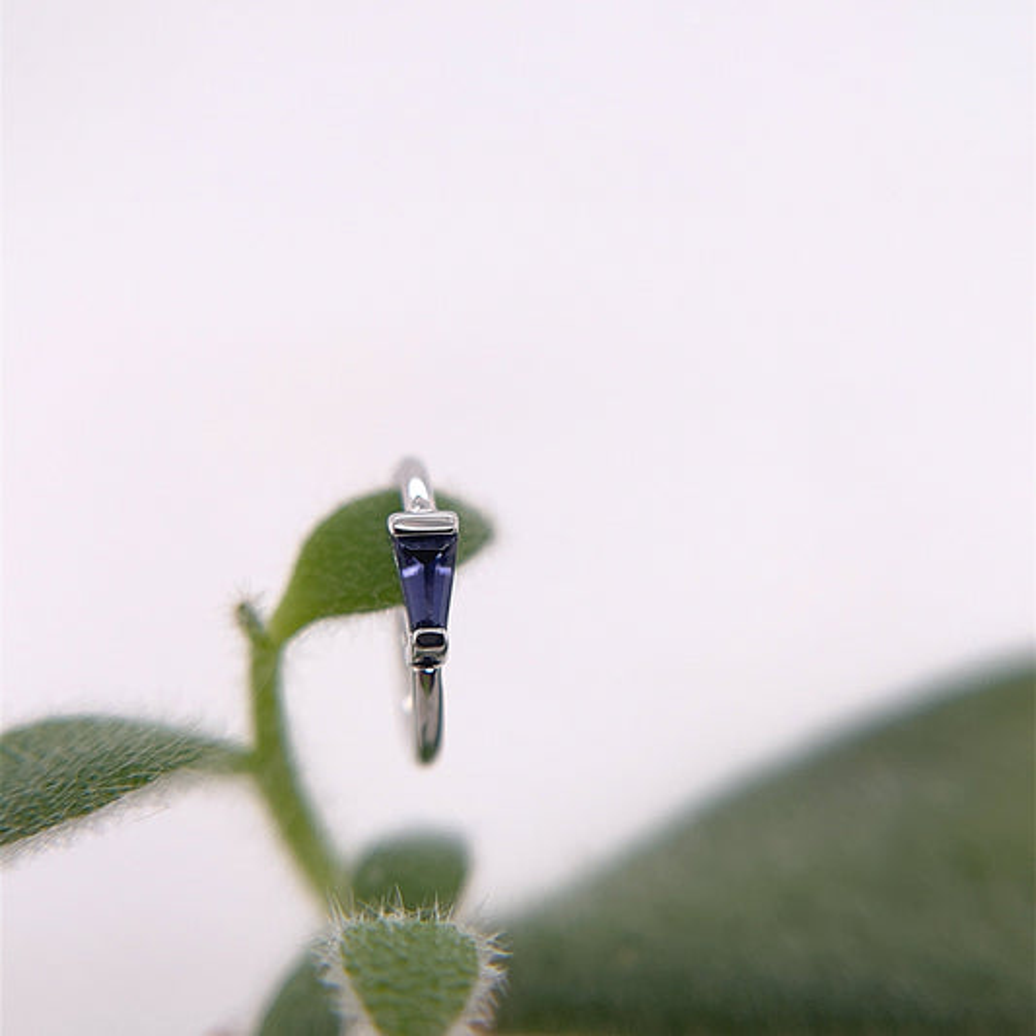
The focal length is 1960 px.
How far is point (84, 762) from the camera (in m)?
0.063
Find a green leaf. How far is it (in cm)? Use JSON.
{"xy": [356, 562], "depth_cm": 6.5}
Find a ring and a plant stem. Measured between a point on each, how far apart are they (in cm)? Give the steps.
Ring: at (424, 593), depth ≈ 6.3 cm
Plant stem: at (284, 768), depth ≈ 6.8 cm
Difference across the image ≈ 0.8 cm
Depth difference = 6.8 - 6.3 = 0.5 cm
Straight-line distance = √(difference across the image² + depth difference²) = √(0.8² + 0.5²) = 0.9 cm
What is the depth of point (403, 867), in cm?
7.0
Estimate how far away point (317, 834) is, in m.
0.070
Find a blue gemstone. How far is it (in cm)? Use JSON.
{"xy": [426, 576], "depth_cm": 6.3}
